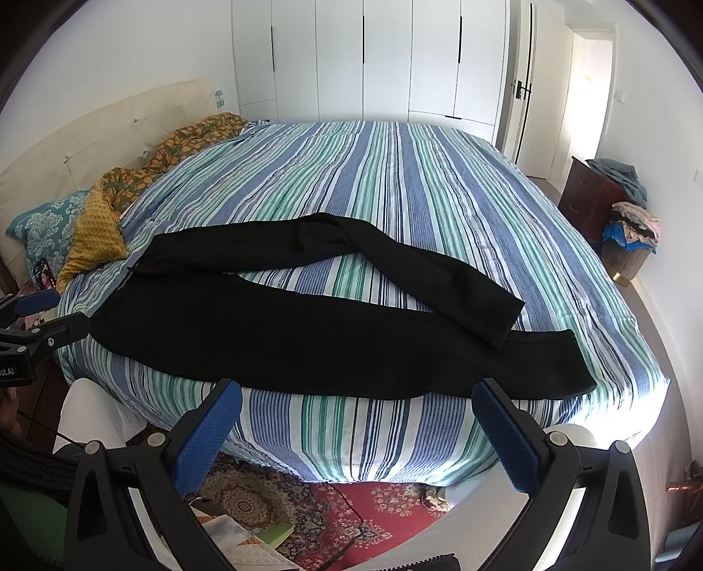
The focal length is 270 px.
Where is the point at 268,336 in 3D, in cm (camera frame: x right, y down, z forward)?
(-12.4, 4.8, 36.9)

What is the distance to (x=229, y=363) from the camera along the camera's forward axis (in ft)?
1.094

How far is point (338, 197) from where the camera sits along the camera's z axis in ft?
2.252

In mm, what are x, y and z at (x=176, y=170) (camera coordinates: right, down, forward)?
(-740, -547, 839)

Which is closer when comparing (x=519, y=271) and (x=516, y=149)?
(x=519, y=271)

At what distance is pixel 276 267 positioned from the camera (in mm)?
500

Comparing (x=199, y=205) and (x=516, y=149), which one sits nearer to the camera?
(x=199, y=205)

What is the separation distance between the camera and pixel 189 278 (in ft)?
1.535

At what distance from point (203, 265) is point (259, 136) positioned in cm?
121.8

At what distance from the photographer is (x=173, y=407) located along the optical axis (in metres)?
0.324

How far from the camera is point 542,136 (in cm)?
195.6

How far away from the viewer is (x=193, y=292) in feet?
1.433

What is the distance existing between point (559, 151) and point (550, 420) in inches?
130.80

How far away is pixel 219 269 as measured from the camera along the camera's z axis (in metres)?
0.486

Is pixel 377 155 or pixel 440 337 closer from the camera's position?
pixel 440 337

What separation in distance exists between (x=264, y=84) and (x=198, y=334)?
2564mm

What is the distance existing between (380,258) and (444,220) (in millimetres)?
238

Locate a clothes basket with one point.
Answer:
(628,246)
